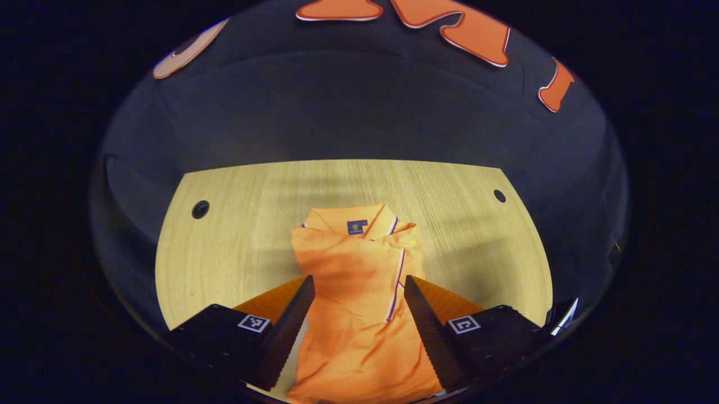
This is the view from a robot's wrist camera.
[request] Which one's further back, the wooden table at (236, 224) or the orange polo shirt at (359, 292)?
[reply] wooden table
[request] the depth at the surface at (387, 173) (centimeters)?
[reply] 44.5
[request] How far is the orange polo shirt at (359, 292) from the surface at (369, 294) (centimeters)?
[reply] 1.7
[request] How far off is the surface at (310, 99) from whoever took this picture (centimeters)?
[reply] 27.9
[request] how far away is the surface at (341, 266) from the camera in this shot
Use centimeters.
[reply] 29.1
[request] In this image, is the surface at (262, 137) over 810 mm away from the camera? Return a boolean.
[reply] False
